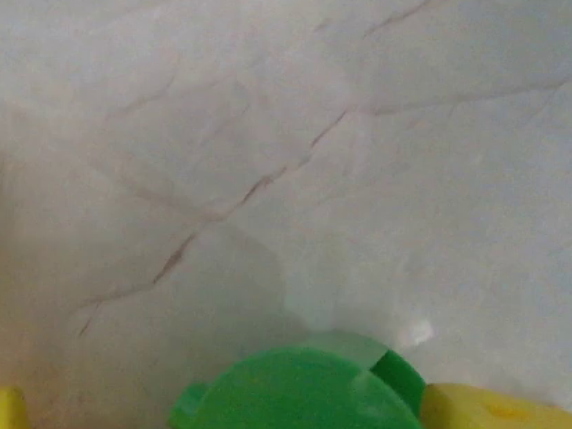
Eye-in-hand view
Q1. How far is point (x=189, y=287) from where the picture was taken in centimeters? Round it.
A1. Measured from the camera, point (x=189, y=287) is 11 centimeters away.

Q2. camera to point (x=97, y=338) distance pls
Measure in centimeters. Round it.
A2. The distance between the camera and point (x=97, y=338) comes out to 11 centimeters.

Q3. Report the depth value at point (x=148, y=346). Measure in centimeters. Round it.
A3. The estimated depth of point (x=148, y=346) from the camera is 11 centimeters.

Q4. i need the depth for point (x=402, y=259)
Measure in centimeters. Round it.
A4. In this image, the depth of point (x=402, y=259) is roughly 12 centimeters.

